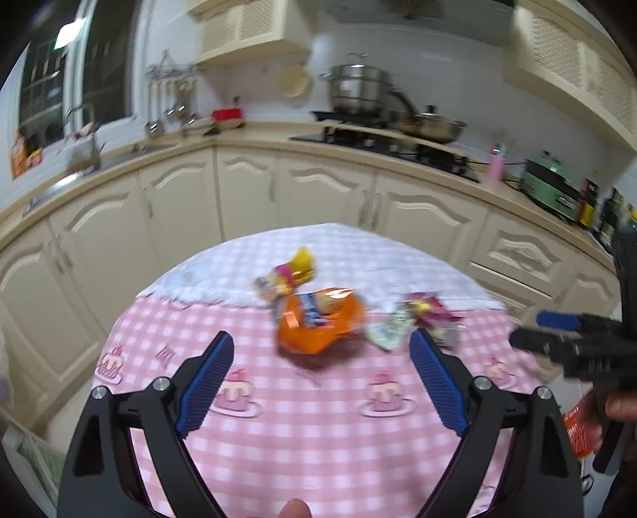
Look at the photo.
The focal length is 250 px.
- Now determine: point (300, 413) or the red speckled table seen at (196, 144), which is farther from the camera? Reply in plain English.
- I can't find the red speckled table in this picture.
- Point (204, 218): how much farther than the beige counter seen at (254, 139), in cm? Reply in plain English.
- It's 24.4 centimeters farther away.
- Now determine: point (441, 204) or point (270, 323), which is farther from the camera? Reply in plain English.
- Point (441, 204) is further.
- Work out how far point (329, 159) is from point (275, 456). In cm, please. Reply in plain English.
- Roughly 86.1 centimeters.
